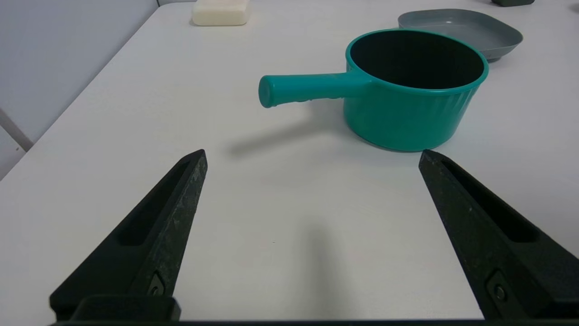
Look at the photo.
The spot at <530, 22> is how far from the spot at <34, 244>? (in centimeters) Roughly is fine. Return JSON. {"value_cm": 65}
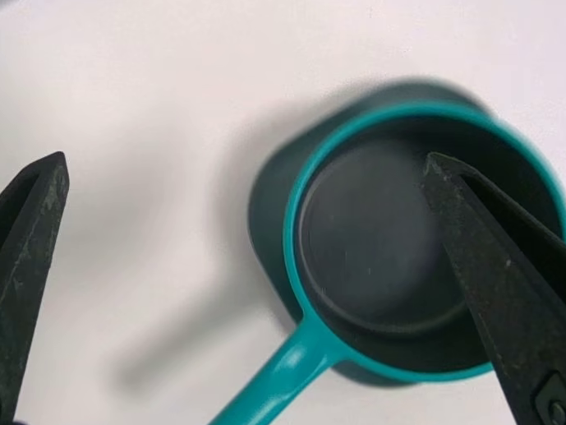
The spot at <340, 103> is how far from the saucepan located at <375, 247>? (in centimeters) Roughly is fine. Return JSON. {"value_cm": 8}
